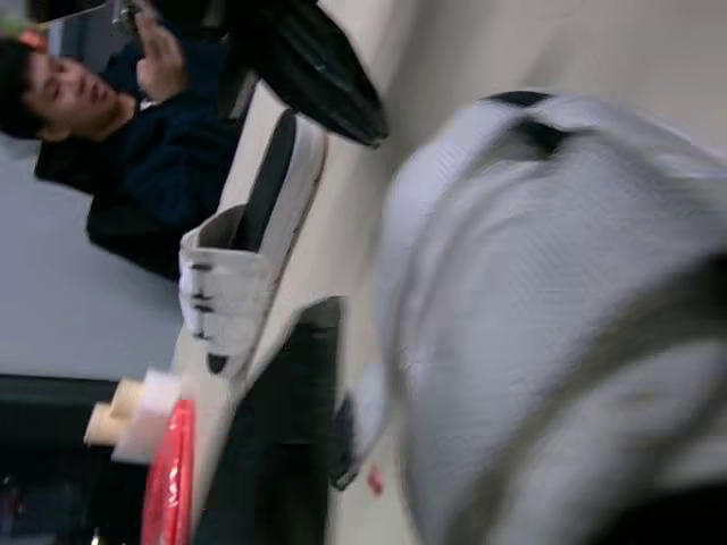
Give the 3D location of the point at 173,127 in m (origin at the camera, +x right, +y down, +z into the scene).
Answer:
(-0.383, -0.288, 0.882)

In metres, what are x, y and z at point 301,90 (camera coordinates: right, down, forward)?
(-0.023, -0.067, 0.163)

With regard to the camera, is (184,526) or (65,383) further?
(65,383)

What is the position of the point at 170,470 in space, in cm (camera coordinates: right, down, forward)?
(-20.8, 21.4, 47.3)

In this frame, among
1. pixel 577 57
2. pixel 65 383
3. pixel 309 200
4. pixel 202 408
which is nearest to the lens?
pixel 577 57

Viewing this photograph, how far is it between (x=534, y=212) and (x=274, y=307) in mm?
318

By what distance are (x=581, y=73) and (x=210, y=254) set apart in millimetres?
285

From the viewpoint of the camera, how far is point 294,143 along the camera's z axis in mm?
317

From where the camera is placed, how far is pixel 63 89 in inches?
34.98

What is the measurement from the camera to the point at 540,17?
5.80 inches

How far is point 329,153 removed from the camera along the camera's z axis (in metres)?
0.32

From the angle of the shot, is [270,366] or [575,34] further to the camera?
[575,34]

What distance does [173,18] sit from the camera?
156mm

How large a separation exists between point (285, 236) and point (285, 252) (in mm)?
14

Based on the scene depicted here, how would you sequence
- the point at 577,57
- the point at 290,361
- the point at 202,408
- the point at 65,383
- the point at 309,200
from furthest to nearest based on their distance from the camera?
the point at 65,383 > the point at 202,408 > the point at 309,200 > the point at 577,57 > the point at 290,361

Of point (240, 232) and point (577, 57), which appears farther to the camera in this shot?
point (240, 232)

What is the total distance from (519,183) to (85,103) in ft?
3.52

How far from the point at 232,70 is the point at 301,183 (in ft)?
0.49

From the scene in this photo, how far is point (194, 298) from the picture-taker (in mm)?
353

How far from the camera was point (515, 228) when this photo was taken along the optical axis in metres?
0.07

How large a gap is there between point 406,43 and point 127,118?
90.0cm

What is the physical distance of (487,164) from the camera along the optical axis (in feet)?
0.28

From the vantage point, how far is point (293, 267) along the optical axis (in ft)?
1.14
